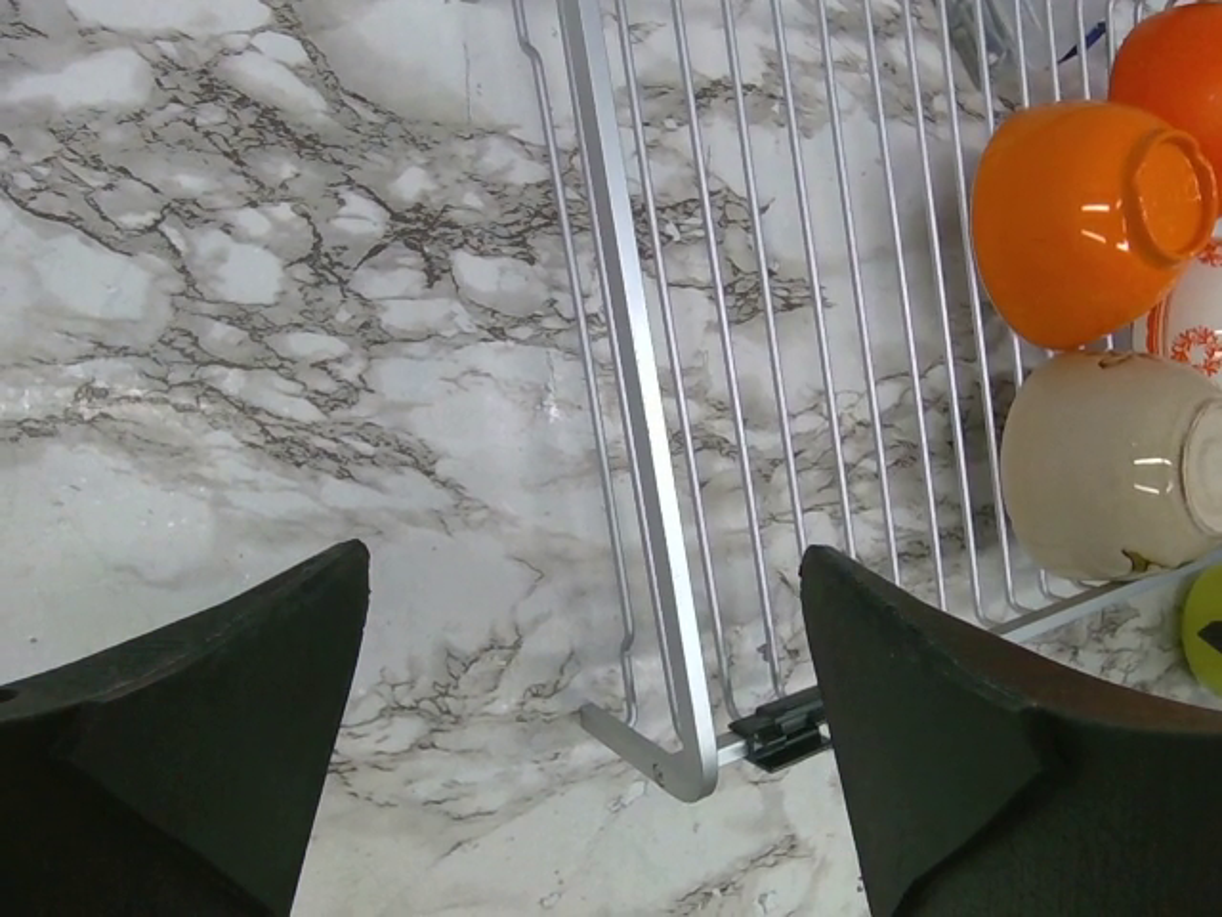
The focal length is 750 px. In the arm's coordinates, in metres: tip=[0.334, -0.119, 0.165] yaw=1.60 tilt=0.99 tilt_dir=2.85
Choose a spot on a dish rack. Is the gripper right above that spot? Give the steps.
Dish rack: at (799, 362)
Spot straight below the gripper: (430, 531)
Gap right in the picture ≈ 0.173 m
Gap up in the picture ≈ 0.078 m
Picture right, in the arm's axes = (cos(yaw), sin(yaw)) = (cos(1.60), sin(1.60)) = (-0.029, 1.000)
Picture up, in the arm's axes = (-sin(yaw), cos(yaw)) = (-1.000, -0.029)
Move = gap right × picture right + gap up × picture up = 0.173 × (-0.029, 1.000) + 0.078 × (-1.000, -0.029) = (-0.083, 0.171) m
New position = tip + move = (0.334, -0.119) + (-0.083, 0.171) = (0.251, 0.052) m
Distance to move = √((-0.083)² + 0.171²) = 0.190 m
Lined up (within 0.02 m)? 0.190 ≥ 0.02, so no
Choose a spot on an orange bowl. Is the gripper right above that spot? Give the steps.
Orange bowl: at (1093, 195)
Spot straight below the gripper: (430, 531)
Gap right in the picture ≈ 0.252 m
Gap up in the picture ≈ 0.139 m
Picture right, in the arm's axes = (cos(yaw), sin(yaw)) = (cos(1.60), sin(1.60)) = (-0.029, 1.000)
Picture up, in the arm's axes = (-sin(yaw), cos(yaw)) = (-1.000, -0.029)
Move = gap right × picture right + gap up × picture up = 0.252 × (-0.029, 1.000) + 0.139 × (-1.000, -0.029) = (-0.146, 0.248) m
New position = tip + move = (0.334, -0.119) + (-0.146, 0.248) = (0.188, 0.129) m
Distance to move = √((-0.146)² + 0.248²) = 0.288 m
Lined up (within 0.02 m)? 0.288 ≥ 0.02, so no
